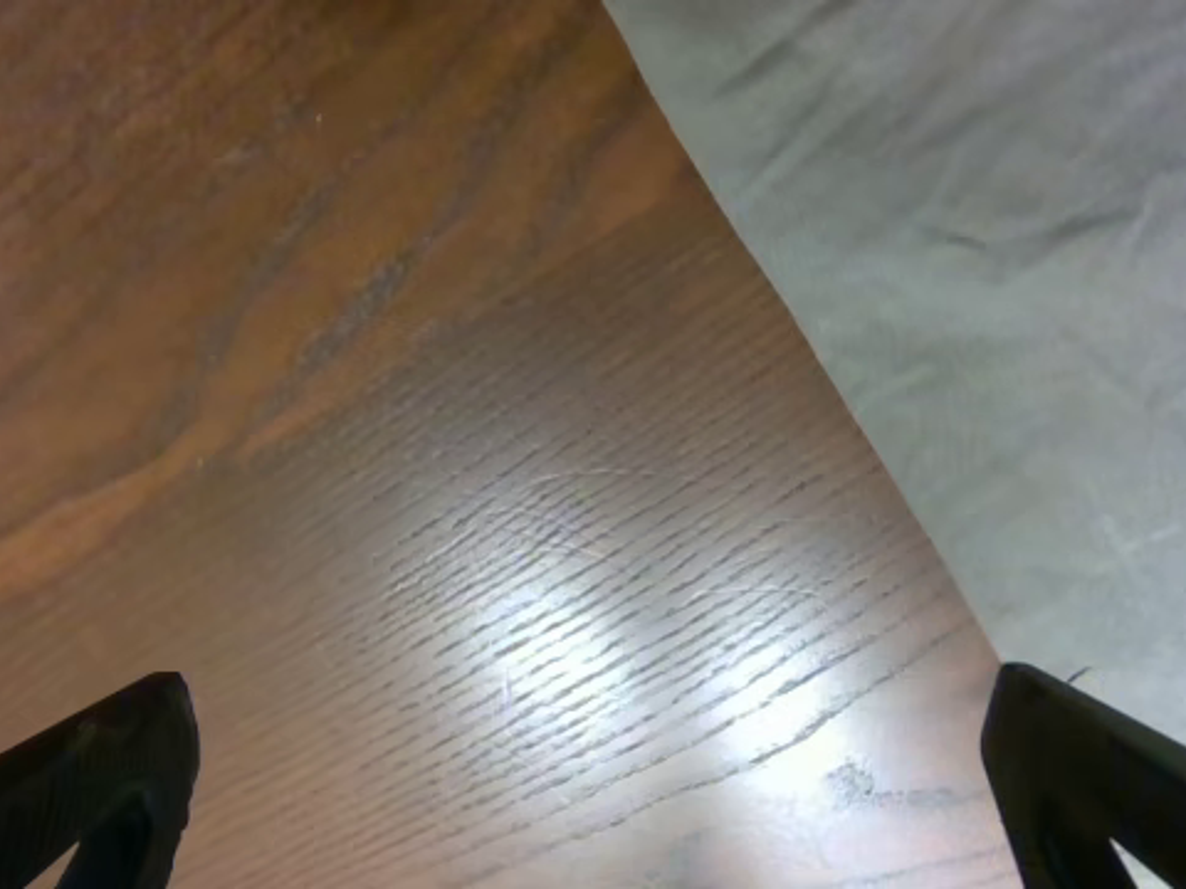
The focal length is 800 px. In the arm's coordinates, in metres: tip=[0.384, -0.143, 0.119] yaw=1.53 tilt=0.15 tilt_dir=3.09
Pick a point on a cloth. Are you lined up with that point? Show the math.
Cloth: at (1048, 186)
Where the gripper would land: (585, 439)
Offset right in the image ≈ 0.112 m
Offset up in the image ≈ 0.067 m
Image right, in the arm's axes = (cos(yaw), sin(yaw)) = (cos(1.53), sin(1.53)) = (0.041, 0.999)
Image up, in the arm's axes = (-sin(yaw), cos(yaw)) = (-0.999, 0.041)
Move = offset right * image right + offset up * image up = 0.112 * (0.041, 0.999) + 0.067 * (-0.999, 0.041) = (-0.062, 0.115) m
New position = tip + move = (0.384, -0.143) + (-0.062, 0.115) = (0.322, -0.028) m
Distance to move = sqrt((-0.062)^2 + 0.115^2) = 0.131 m
Lined up (within 0.02 m)? 0.131 >= 0.02, so no
